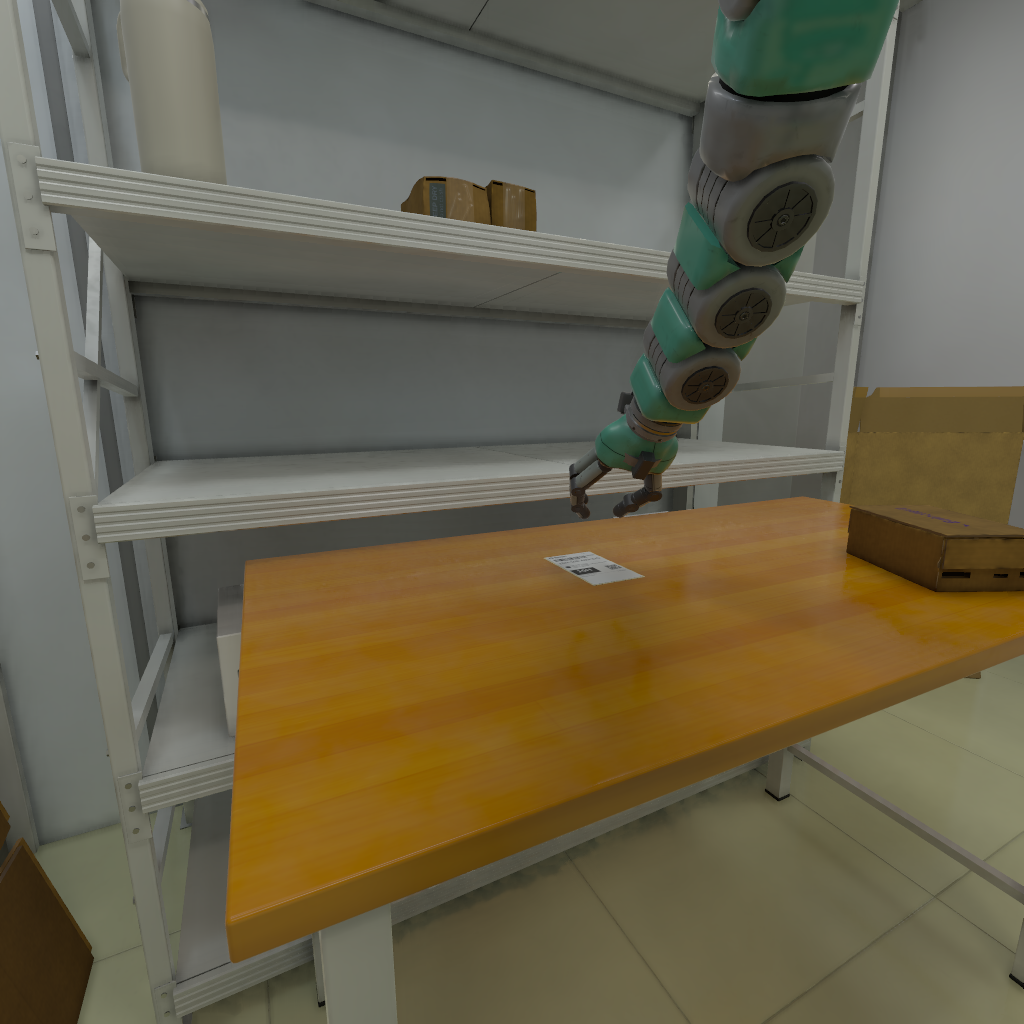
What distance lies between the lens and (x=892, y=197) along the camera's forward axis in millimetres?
2558

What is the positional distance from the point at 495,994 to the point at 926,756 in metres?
1.331

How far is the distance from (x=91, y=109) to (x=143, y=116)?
481 mm

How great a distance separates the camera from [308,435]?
1.310 meters

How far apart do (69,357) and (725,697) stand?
79.5 centimetres

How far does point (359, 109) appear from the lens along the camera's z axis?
1235mm

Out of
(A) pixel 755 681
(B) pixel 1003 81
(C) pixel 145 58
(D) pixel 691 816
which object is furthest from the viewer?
(B) pixel 1003 81

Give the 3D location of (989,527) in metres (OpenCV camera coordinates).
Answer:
(0.584, 0.019, 0.659)

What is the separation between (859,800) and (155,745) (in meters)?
1.542

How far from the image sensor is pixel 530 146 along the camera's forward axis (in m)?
1.428

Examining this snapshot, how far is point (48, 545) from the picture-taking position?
3.683 ft

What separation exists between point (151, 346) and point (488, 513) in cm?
88.9

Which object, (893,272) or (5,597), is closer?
(5,597)

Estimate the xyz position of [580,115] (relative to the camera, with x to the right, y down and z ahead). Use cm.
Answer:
(18.8, -108.6, 147.5)

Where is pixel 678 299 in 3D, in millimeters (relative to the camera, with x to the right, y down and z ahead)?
(148, -189, 480)

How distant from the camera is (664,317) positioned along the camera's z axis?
0.492m

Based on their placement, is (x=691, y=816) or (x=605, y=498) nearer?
(x=691, y=816)

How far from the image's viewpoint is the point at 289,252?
88.0 centimetres

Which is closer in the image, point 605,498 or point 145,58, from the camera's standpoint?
point 145,58

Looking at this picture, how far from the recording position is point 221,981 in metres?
0.845

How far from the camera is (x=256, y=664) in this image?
475mm

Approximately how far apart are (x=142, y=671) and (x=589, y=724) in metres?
1.263

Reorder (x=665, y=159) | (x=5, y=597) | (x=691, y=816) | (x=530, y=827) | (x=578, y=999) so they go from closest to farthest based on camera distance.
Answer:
1. (x=530, y=827)
2. (x=578, y=999)
3. (x=5, y=597)
4. (x=691, y=816)
5. (x=665, y=159)
